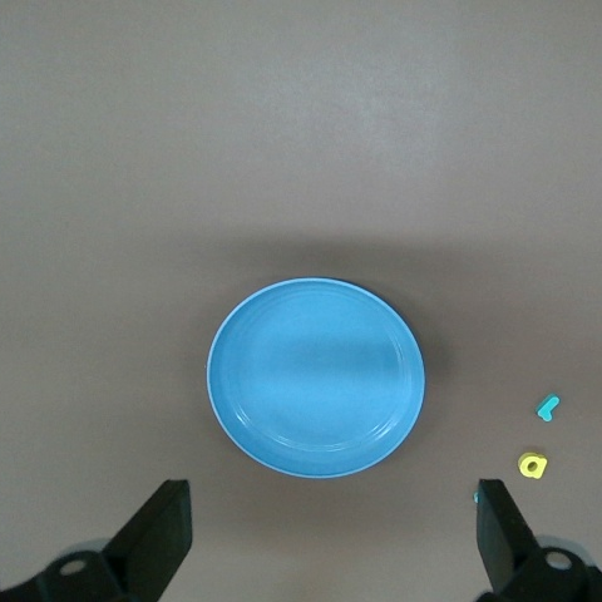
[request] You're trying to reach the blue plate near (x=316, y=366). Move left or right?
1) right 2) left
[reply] 2)
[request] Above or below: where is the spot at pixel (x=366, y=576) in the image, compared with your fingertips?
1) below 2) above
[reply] 1)
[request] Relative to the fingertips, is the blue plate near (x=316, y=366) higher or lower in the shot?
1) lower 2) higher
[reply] 2)
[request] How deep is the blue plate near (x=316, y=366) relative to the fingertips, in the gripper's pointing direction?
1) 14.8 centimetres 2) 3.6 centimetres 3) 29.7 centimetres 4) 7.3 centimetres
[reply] 3)
